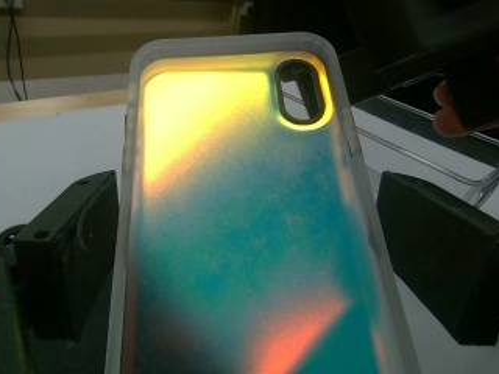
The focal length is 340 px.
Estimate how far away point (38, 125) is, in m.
0.354
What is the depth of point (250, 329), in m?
0.075
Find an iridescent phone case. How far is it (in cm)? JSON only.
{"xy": [254, 290], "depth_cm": 7.9}
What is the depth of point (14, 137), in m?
0.327
